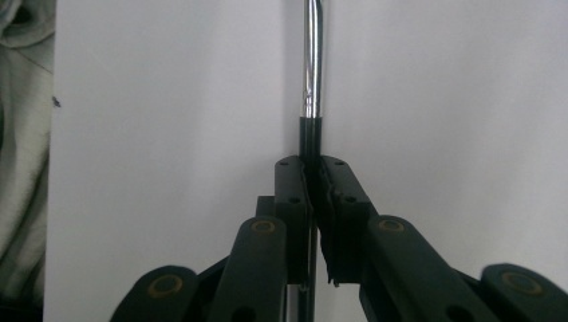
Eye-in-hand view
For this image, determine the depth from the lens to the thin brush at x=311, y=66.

4 inches

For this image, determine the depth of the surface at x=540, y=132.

4 inches

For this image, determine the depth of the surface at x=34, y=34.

5 inches

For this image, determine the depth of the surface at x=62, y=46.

4 inches

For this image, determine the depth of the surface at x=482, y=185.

5 inches

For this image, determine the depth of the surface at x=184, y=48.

4 inches

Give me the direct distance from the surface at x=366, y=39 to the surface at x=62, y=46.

4 inches

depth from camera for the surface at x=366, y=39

4 inches

